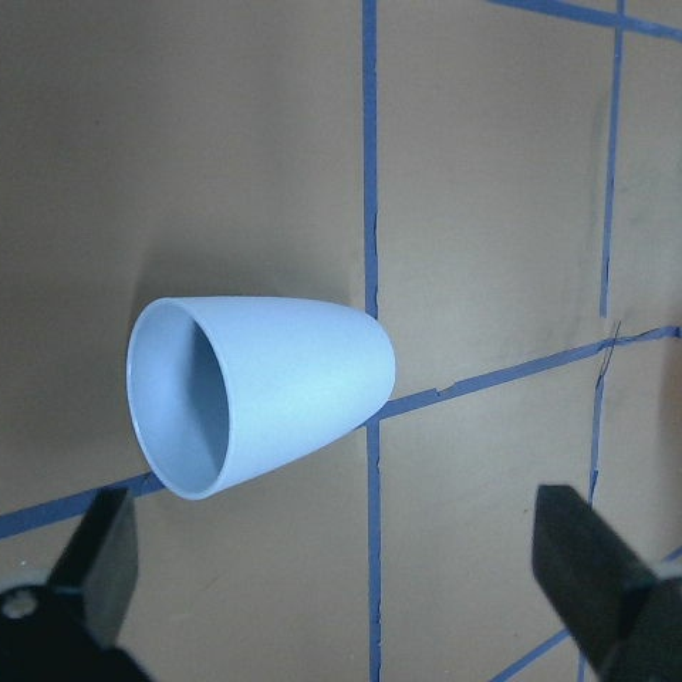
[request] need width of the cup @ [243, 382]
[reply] About 7.0 centimeters
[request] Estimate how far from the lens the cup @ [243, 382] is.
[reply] About 23.0 centimeters
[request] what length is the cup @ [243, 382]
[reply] About 11.9 centimeters
